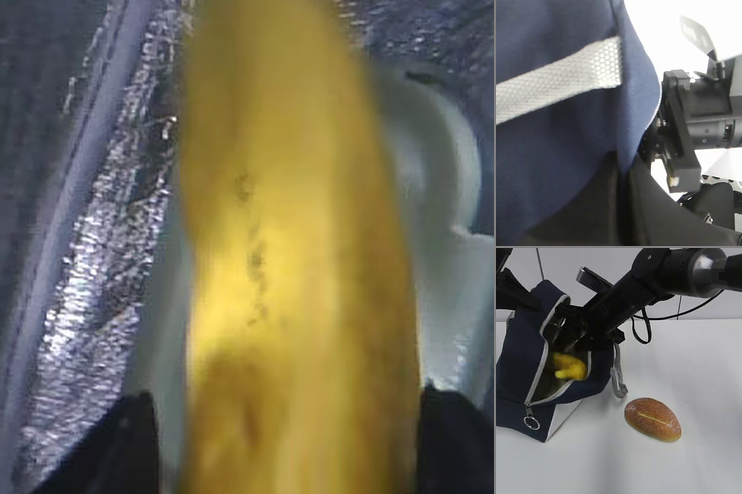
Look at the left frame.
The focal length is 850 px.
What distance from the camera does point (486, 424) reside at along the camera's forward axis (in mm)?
104

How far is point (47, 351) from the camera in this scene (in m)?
0.281

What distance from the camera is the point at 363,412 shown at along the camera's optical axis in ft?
0.336

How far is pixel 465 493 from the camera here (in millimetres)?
93

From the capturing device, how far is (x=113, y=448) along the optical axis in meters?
0.100

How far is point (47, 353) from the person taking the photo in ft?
0.921

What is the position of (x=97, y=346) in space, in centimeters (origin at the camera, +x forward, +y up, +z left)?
(28.3, -3.3, 4.9)

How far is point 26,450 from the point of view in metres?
0.290

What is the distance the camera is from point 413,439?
0.112 metres

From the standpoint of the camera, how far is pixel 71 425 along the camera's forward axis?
0.954ft
